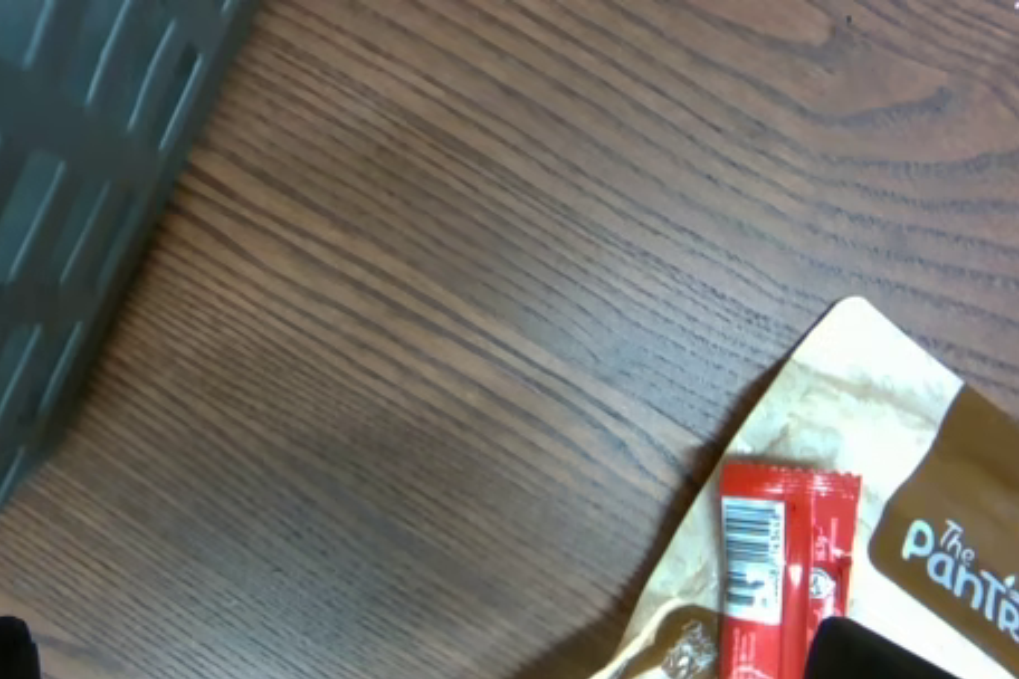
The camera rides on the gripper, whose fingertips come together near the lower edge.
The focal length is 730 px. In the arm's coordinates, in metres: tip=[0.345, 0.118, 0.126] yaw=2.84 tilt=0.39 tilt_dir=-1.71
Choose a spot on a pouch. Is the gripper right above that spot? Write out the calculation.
Pouch: at (966, 503)
Going straight down, the gripper lands at: (435, 483)
Offset right in the picture ≈ 0.149 m
Offset up in the picture ≈ -0.001 m
Picture right, in the arm's axes = (cos(yaw), sin(yaw)) = (cos(2.84), sin(2.84)) = (-0.955, 0.297)
Picture up, in the arm's axes = (-sin(yaw), cos(yaw)) = (-0.297, -0.955)
Move = offset right × picture right + offset up × picture up = 0.149 × (-0.955, 0.297) + (-0.001) × (-0.297, -0.955) = (-0.142, 0.045) m
New position = tip + move = (0.345, 0.118) + (-0.142, 0.045) = (0.203, 0.163) m
Distance to move = √((-0.142)² + 0.045²) = 0.149 m
Lined up (within 0.02 m)? 0.149 ≥ 0.02, so no
